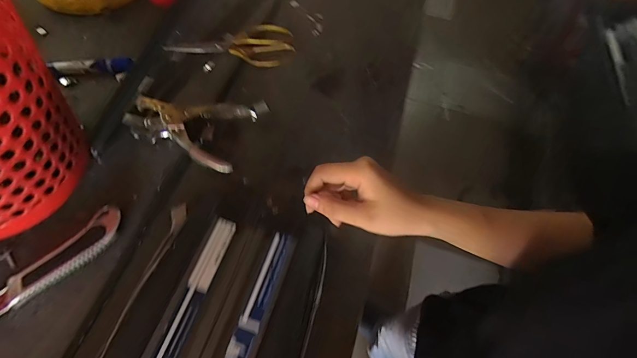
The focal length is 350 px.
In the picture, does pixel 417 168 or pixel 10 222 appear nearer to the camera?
pixel 10 222

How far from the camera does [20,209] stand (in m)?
0.339

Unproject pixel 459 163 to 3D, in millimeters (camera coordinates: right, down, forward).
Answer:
(744, -80, 1839)

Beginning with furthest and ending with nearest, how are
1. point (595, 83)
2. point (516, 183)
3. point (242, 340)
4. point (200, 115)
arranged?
point (516, 183) > point (595, 83) > point (200, 115) > point (242, 340)

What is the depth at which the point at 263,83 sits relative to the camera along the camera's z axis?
0.522m

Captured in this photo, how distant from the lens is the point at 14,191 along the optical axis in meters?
0.323

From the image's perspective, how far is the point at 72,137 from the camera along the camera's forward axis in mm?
382

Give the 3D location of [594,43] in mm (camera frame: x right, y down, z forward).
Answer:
(964, -475, 1215)

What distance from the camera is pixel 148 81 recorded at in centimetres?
49.5

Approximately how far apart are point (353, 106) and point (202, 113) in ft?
0.695

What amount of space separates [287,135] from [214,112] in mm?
103

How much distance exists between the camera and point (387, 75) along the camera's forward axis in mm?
574

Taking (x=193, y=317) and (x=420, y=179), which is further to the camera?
(x=420, y=179)

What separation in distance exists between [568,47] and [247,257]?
4.829ft

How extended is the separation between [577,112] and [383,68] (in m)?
1.421

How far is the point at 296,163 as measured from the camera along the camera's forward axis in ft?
1.534

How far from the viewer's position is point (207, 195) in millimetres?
418

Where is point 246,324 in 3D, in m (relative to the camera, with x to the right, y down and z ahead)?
(-0.070, 0.141, 0.336)

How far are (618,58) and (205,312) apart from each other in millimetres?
1215

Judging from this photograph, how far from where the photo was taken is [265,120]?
1.624 ft

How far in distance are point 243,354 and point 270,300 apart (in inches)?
2.12

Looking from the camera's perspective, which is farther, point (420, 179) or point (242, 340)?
point (420, 179)

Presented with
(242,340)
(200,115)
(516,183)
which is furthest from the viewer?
(516,183)
